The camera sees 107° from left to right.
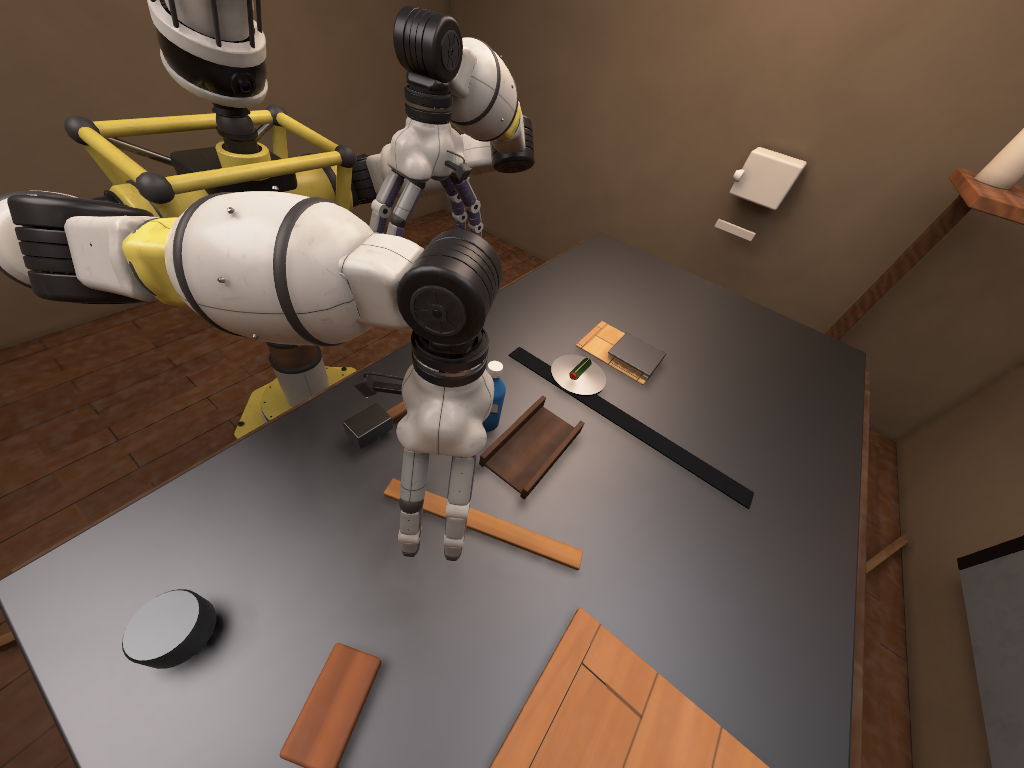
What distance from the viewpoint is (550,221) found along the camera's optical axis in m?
2.794

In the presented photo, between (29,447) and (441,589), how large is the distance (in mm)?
1857

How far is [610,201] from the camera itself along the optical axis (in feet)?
8.069

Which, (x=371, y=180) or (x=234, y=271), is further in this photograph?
(x=371, y=180)

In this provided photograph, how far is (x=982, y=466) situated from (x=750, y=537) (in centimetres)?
169.7

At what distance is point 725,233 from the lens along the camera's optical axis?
216.5 centimetres

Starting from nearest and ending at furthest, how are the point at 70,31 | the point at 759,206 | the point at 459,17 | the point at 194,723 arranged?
1. the point at 194,723
2. the point at 70,31
3. the point at 759,206
4. the point at 459,17

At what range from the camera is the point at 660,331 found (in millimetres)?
1226

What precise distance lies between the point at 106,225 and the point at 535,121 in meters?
2.695

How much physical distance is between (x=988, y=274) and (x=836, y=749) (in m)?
2.197

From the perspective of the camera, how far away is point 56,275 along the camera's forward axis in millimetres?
418

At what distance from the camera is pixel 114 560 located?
57.1 centimetres

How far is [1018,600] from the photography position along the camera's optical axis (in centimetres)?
111.2

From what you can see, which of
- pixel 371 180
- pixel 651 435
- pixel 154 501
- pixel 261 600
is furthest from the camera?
pixel 371 180

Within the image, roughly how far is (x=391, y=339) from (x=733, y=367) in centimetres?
166.7

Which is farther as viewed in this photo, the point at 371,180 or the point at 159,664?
the point at 371,180

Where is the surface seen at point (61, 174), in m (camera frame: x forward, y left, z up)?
(1.542, 1.844, 0.858)

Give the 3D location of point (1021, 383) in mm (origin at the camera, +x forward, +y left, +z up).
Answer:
(1655, -2238, 2)

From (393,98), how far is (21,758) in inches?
126.43

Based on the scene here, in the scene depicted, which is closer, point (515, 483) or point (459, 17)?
point (515, 483)

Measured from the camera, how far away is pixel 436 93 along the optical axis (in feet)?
2.097

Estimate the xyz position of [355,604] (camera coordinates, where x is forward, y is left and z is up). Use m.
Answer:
(0.581, 0.242, -0.340)

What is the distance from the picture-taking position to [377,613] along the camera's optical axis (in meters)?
0.578
